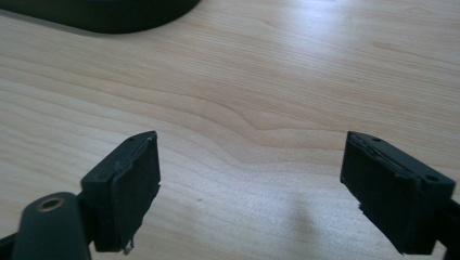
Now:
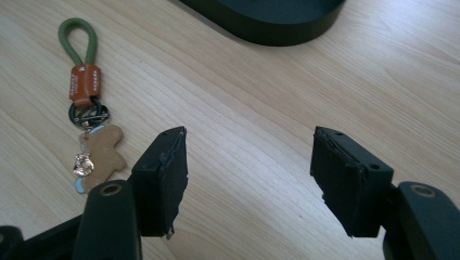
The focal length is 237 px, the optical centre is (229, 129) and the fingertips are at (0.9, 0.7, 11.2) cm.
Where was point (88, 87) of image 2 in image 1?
out of view
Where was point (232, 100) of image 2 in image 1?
[97, 94]
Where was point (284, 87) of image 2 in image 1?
[158, 64]
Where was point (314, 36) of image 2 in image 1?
[184, 11]
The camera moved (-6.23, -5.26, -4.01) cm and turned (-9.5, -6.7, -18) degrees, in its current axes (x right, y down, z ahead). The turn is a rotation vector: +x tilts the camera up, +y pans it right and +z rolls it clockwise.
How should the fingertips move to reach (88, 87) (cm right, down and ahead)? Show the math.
In image 1: out of view, so can't triangulate
Depth ≈ 20.1 cm
Right of the camera = (x − centre x) × depth ÷ focal length = (88 − 229) × 20.1 ÷ 237 = -12.0 cm
Down from the camera = (y − centre y) × depth ÷ focal length = (87 − 129) × 20.1 ÷ 237 = -3.6 cm
From the fingertips = (right, down, depth) − fingertips = (-12.0, -3.6, 20.1) − (0.9, 0.7, 11.2) = (-12.9, -4.3, 8.9) cm
Between the fingers? no
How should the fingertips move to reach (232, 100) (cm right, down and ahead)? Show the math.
In image 1: (97, 94)
Lens distortion: small
Without the rotation = (97, 94) rotated by (9.5, 6.7, 18) degrees = (148, 21)
Shift in x = 148 − 232 = -84 px
Pixels from centre = 148 − 229 = -81 px
Depth = (focal length × move right − pixels from centre × move ahead) ÷ shift = (237 × (-6.23) − (-81) × (-4.01)) ÷ (-84) = (-1476.51 − 324.81) ÷ (-84) = -1801.32 ÷ (-84) = 21.4 cm
Right of the camera = (x − centre x) × depth ÷ focal length = (232 − 229) × 21.4 ÷ 237 = 0.3 cm
Down from the camera = (y − centre y) × depth ÷ focal length = (100 − 129) × 21.4 ÷ 237 = -2.6 cm
From the fingertips = (right, down, depth) − fingertips = (0.3, -2.6, 21.4) − (0.9, 0.7, 11.2) = (-0.6, -3.3, 10.2) cm
Between the fingers? no
